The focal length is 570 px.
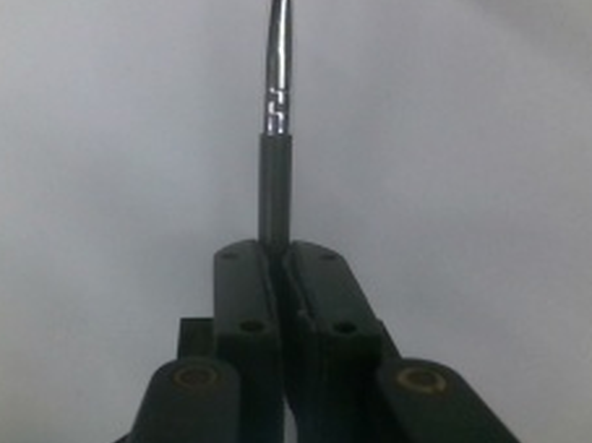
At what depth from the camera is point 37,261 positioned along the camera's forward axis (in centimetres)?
12.5

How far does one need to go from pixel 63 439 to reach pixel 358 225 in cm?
8.5

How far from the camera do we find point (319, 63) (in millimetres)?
129

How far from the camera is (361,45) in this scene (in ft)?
0.42

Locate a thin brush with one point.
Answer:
(275, 126)

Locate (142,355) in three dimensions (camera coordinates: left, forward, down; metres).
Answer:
(0.035, 0.126, 0.031)

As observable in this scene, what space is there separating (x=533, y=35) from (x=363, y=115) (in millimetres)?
39

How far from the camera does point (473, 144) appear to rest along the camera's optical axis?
13.0 cm

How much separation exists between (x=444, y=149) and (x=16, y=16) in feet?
0.33

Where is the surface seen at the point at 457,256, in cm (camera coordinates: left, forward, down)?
(-3.5, 13.0, 0.8)

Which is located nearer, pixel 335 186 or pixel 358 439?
pixel 358 439

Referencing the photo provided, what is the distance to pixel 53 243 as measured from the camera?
12.6 centimetres

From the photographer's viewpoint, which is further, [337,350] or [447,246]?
[447,246]

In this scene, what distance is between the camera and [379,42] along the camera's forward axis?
12.9cm

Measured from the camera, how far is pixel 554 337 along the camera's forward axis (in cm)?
13.0

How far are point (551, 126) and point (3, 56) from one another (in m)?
0.12

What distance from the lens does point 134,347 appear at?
0.413 feet
